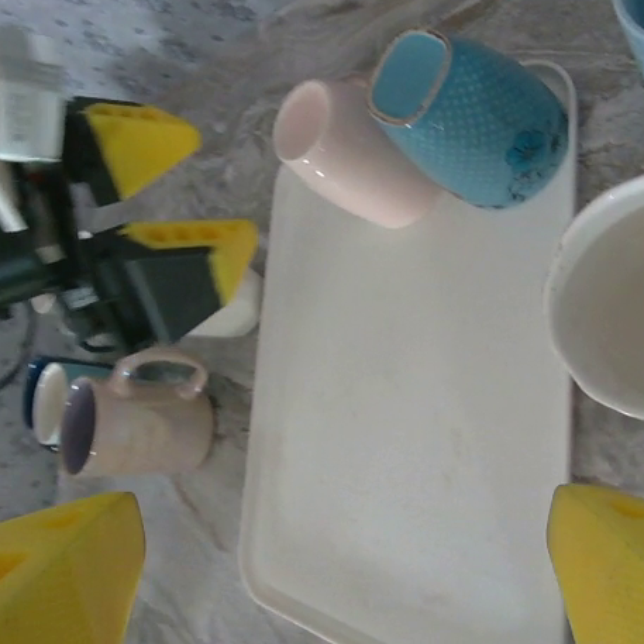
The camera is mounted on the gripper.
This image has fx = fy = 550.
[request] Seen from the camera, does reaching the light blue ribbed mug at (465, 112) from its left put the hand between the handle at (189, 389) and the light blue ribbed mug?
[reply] yes
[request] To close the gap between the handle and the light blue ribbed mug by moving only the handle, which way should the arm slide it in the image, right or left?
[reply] right
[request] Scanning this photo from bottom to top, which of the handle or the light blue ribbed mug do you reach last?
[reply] the light blue ribbed mug
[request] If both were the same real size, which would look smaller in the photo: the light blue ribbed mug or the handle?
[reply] the handle
